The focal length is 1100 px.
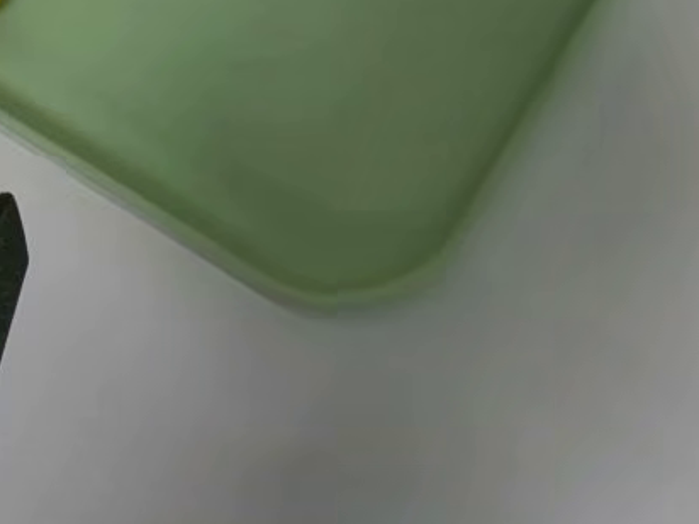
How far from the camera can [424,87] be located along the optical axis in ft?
0.85

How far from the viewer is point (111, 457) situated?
10.34 inches

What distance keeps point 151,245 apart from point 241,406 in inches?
1.75

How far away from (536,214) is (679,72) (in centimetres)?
4.6

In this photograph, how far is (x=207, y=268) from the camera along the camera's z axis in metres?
0.26

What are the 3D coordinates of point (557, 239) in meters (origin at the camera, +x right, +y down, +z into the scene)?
(0.048, -0.005, 0.254)

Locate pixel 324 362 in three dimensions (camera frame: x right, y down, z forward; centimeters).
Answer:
(-0.6, 2.4, 25.8)

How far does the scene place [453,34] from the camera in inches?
10.22

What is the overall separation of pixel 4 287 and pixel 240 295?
15.0cm

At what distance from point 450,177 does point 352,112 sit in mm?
28

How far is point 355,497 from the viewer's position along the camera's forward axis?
255 millimetres

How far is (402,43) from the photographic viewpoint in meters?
0.26

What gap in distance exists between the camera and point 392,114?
26.0 cm

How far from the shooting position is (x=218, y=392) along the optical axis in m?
0.26

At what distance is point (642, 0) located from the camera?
256mm

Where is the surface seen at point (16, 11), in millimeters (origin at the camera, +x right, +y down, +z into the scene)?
(-82, -62, 273)

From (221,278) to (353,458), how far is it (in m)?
0.05
